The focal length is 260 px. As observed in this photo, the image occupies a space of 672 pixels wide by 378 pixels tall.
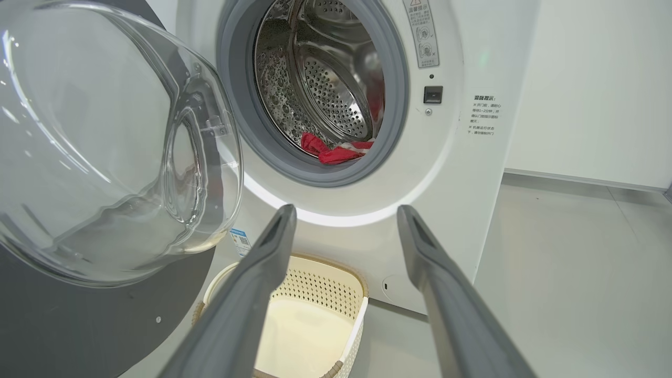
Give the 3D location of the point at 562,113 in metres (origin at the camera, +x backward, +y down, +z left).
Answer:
(-0.708, -0.209, -0.636)

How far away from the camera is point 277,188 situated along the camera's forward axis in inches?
19.98

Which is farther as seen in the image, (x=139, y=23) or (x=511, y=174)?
(x=511, y=174)

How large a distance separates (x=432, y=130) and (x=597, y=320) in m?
0.54

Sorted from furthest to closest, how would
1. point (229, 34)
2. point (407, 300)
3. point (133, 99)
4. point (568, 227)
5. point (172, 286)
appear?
point (568, 227)
point (407, 300)
point (229, 34)
point (172, 286)
point (133, 99)

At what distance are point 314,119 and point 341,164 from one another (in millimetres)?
339

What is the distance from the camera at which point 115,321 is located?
0.22m

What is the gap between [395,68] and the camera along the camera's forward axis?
302 mm

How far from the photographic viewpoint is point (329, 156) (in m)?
0.49

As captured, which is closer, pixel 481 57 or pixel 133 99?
pixel 133 99

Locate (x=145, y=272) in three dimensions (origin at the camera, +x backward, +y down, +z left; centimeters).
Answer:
(-24.1, 8.0, 18.1)

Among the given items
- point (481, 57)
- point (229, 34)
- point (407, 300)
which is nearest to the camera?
point (481, 57)

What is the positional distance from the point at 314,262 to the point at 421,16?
431 mm

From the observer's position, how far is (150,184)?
218 millimetres

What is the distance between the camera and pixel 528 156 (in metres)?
0.81

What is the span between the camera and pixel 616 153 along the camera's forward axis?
2.285 feet

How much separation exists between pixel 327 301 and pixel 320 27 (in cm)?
65.0

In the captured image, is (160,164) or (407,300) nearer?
(160,164)

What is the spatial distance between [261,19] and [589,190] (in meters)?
1.07

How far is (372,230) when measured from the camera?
43.5cm

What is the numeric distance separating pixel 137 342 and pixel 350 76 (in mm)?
675

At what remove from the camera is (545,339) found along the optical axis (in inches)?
18.46

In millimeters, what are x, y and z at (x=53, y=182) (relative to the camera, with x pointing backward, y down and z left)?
(-167, -3, 192)
